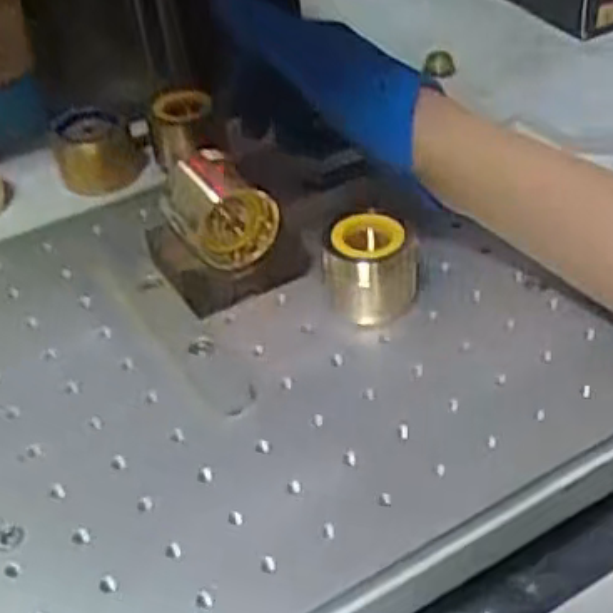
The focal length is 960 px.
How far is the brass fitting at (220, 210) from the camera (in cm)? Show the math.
Edges: (173, 163), (265, 255)
Physical span ~ 5.8 cm
Span in the image = sqrt((265 - 173)**2 + (255 - 163)**2) = 130 px
Depth = focal length * physical span / span in the image = 960 * 5.8 / 130 = 42.8 cm
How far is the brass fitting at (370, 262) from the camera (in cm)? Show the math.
Edges: (370, 210), (370, 327)
Physical span ~ 5.2 cm
Span in the image = 327 - 210 = 117 px
Depth = focal length * physical span / span in the image = 960 * 5.2 / 117 = 42.7 cm
